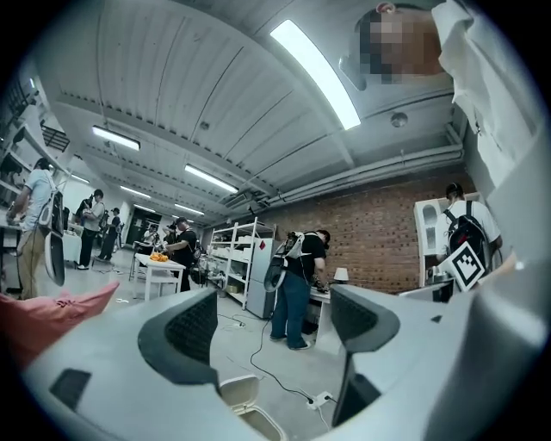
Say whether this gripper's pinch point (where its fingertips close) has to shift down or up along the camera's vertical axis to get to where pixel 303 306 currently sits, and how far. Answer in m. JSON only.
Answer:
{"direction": "down", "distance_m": 0.944}

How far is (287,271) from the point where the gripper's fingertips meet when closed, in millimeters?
1515

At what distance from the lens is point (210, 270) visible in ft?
10.507

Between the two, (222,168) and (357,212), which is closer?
(357,212)

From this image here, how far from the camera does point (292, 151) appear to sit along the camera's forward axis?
6.793 ft

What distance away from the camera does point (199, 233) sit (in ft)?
18.482

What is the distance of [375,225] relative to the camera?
5.698ft

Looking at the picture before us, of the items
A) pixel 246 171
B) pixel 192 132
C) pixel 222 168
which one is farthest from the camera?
pixel 246 171

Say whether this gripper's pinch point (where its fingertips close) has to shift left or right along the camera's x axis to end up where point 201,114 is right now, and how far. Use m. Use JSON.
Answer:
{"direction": "left", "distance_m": 1.095}

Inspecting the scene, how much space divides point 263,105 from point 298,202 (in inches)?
83.17

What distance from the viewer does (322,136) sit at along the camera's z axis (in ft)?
5.508

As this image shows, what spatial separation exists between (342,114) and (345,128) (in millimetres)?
190

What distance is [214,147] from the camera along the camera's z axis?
2.127 meters

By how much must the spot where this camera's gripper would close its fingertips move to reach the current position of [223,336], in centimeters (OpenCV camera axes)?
(-68.7, 146.4, 122.5)

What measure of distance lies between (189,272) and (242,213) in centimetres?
299.6

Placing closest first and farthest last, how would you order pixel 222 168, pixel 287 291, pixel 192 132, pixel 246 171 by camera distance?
pixel 287 291, pixel 192 132, pixel 222 168, pixel 246 171

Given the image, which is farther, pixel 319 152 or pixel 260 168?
pixel 260 168

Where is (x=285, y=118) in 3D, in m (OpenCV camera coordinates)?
(0.150, -1.430, 1.491)

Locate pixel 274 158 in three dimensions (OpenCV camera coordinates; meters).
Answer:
(-0.004, -1.221, 2.293)

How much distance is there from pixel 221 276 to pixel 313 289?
2.417 metres

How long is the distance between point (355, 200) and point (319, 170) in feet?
3.001

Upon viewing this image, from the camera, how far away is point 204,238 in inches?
223.65

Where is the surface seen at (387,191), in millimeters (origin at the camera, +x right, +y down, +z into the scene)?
(1852, -510, 1693)

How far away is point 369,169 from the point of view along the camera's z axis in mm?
1628

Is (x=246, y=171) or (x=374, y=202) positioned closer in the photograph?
(x=374, y=202)

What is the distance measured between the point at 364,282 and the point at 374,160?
6.783 feet

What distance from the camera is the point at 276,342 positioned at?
4.533ft
